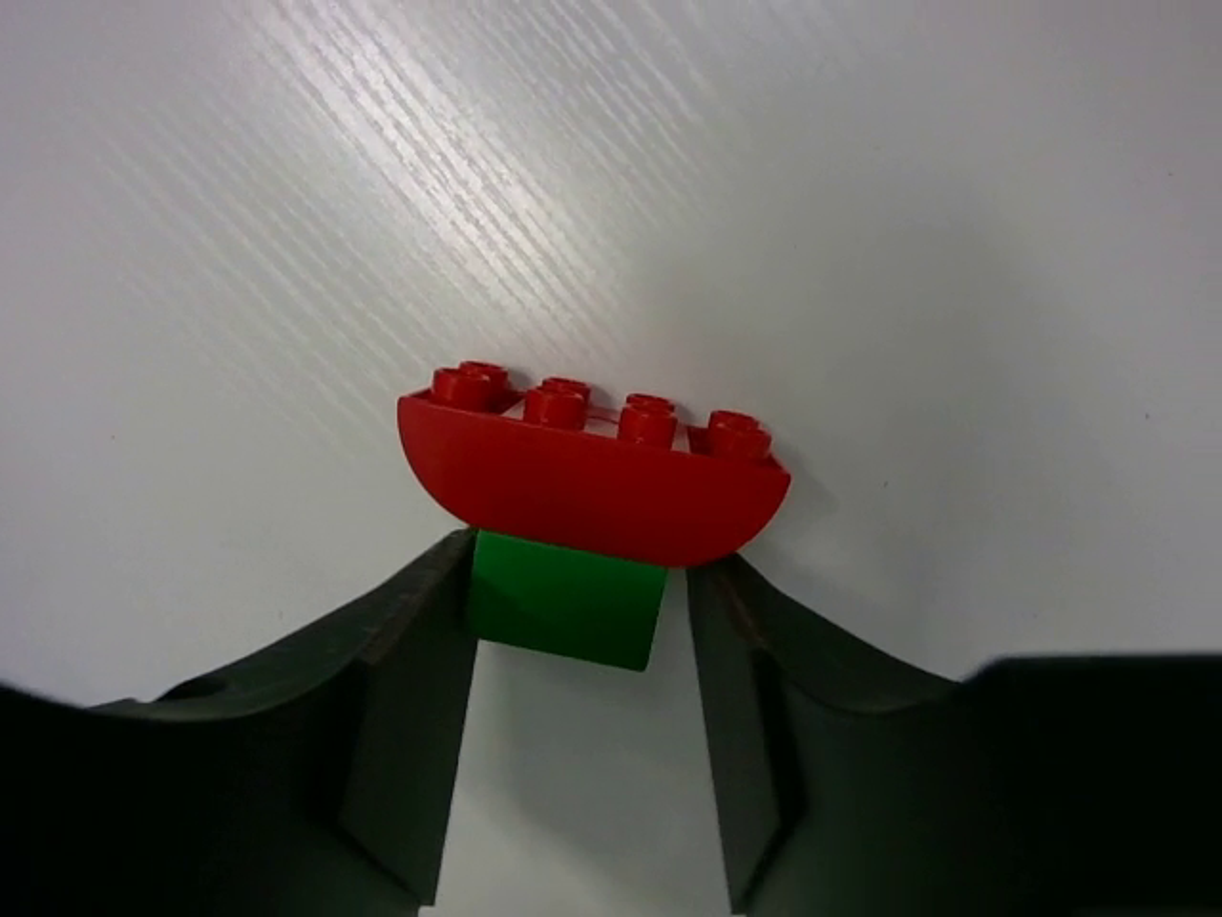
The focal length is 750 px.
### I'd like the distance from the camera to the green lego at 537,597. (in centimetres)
roughly 12.6cm

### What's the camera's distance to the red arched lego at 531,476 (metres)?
roughly 0.120m

